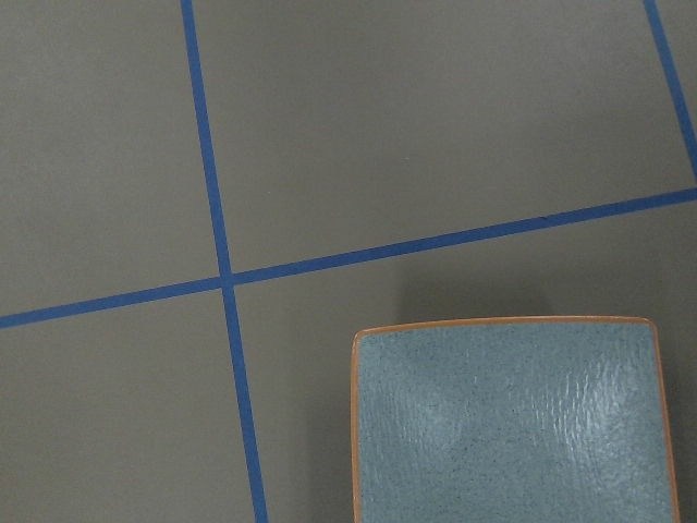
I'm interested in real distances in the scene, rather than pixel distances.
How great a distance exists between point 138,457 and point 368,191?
29.1 centimetres

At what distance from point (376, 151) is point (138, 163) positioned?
208 mm

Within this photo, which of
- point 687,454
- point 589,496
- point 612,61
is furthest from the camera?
point 612,61

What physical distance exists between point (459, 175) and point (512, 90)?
0.09 meters

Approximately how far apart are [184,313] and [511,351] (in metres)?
0.26

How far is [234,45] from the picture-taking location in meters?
0.45

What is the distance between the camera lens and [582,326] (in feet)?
1.14

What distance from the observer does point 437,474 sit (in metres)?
0.35

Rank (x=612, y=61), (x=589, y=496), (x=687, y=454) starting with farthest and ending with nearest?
(x=612, y=61) > (x=687, y=454) > (x=589, y=496)

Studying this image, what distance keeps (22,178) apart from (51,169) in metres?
0.03

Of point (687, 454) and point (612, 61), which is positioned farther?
point (612, 61)

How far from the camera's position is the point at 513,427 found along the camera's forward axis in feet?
1.15

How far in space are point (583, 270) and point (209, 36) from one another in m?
0.38

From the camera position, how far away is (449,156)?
43.1 centimetres

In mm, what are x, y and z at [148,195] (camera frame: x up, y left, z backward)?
(59, 173, -438)

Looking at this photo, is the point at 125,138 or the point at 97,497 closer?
the point at 97,497

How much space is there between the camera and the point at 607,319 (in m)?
0.35

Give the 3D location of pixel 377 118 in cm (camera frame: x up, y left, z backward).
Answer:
(12.6, -2.5, -43.8)

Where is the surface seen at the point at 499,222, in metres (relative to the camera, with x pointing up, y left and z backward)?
(0.034, -0.126, -0.422)

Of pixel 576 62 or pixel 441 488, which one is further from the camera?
pixel 576 62

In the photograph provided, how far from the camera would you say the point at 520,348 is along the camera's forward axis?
35.1cm

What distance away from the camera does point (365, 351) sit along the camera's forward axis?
1.148 ft

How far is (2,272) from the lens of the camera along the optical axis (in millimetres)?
436
